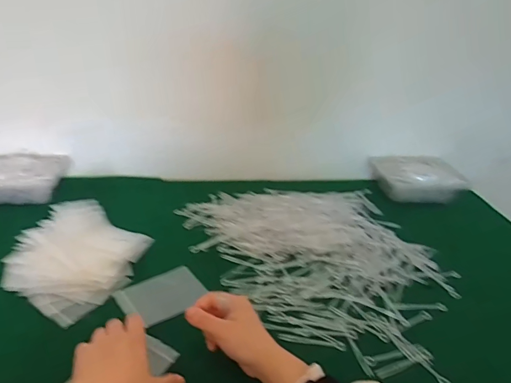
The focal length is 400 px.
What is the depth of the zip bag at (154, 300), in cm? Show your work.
Opposite edges: (123, 312), (199, 281)
Actual size ≈ 12.0 cm
Size in pixels = sqrt((199 - 123)^2 + (312 - 281)^2) = 82 px
Distance from the camera = focal length * actual size / size in pixels = 400 * 12.0 / 82 = 58.5 cm
